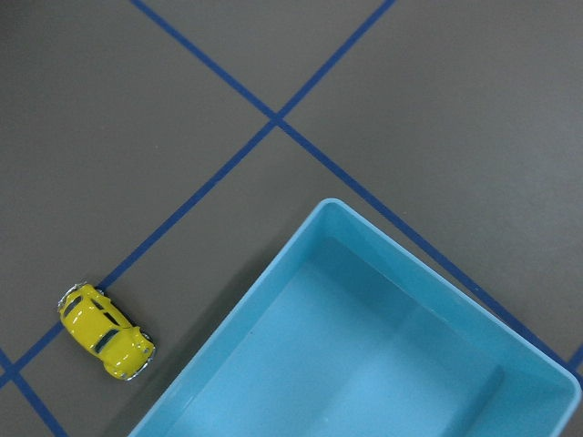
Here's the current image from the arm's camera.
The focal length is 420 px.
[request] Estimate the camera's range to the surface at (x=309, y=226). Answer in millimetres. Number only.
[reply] 365
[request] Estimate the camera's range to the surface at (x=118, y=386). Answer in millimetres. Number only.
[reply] 431
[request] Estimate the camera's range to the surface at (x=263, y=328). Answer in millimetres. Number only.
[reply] 432
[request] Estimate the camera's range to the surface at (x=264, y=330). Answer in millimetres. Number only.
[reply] 431
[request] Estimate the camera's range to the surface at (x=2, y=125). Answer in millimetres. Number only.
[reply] 512
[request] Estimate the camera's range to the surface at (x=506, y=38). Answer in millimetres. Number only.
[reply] 491
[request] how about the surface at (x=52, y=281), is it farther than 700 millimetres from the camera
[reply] No.
